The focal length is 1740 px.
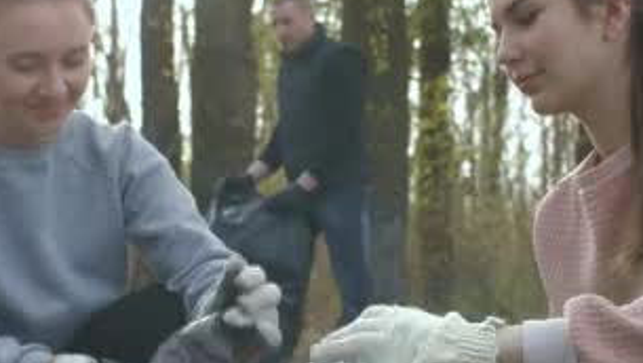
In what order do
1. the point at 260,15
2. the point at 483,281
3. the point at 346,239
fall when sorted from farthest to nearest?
1. the point at 260,15
2. the point at 483,281
3. the point at 346,239

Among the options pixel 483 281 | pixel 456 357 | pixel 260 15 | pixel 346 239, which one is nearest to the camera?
pixel 456 357

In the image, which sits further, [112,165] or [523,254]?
[523,254]

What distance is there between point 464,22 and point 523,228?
3.16m

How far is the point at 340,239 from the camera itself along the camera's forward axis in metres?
7.65

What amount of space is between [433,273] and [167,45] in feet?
12.1

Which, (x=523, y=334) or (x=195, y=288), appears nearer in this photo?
(x=523, y=334)

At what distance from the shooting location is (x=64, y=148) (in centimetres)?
305

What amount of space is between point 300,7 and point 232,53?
0.36 metres

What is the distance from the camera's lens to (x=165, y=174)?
3132 mm

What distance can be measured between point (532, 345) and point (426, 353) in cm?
14

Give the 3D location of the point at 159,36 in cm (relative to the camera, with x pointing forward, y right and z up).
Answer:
(917, -85, 76)

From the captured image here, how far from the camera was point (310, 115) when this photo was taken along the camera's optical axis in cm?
759

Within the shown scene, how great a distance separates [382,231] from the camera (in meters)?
11.7

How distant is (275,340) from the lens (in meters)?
2.64

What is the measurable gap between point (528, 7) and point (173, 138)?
718cm

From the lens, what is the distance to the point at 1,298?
294 centimetres

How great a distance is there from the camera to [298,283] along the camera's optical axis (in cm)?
666

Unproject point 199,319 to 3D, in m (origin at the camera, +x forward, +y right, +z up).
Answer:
(2.63, -0.19, -0.21)

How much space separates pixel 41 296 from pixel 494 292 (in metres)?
8.32

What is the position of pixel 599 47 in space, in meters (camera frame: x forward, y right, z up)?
(2.59, 0.41, 0.20)

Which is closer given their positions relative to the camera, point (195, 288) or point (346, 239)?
point (195, 288)

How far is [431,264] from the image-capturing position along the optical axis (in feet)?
40.0
